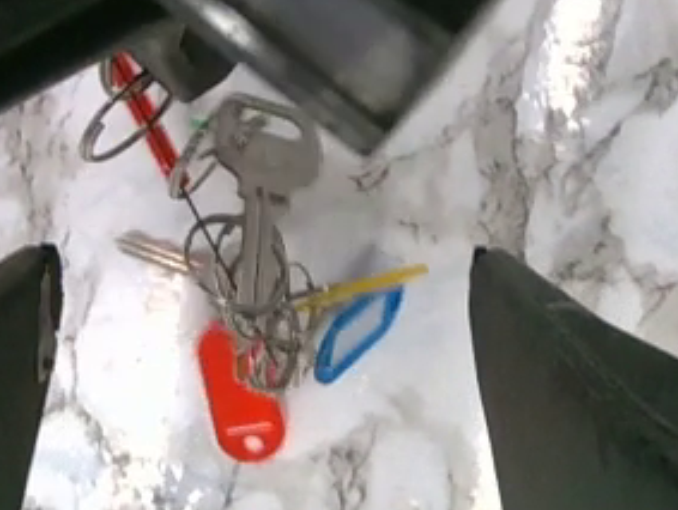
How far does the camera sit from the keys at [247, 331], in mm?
299
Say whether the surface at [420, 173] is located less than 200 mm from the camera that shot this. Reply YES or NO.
NO
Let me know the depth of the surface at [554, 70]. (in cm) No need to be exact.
30
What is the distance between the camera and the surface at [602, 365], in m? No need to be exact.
0.10
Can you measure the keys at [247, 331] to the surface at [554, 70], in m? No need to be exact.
0.13
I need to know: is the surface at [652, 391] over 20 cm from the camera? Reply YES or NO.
NO
